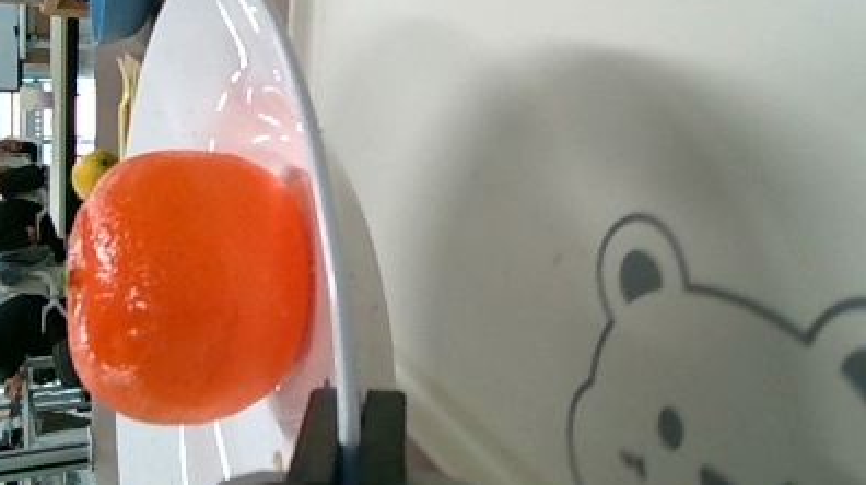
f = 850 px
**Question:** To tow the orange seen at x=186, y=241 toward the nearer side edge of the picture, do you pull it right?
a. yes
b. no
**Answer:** b

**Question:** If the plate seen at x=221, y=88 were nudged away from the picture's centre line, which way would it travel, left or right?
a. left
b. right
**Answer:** a

